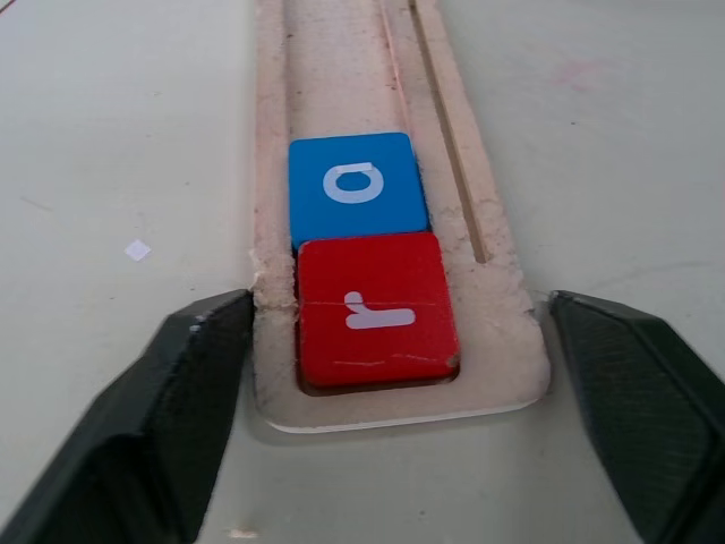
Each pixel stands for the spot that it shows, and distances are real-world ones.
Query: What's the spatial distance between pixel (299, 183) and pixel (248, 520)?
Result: approx 72 mm
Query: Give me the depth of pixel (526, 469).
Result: The depth is 86 mm.
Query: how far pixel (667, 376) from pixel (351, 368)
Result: About 51 mm apart.
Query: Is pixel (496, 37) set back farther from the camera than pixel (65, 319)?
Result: Yes.
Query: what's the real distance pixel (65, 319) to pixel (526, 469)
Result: Just about 106 mm.
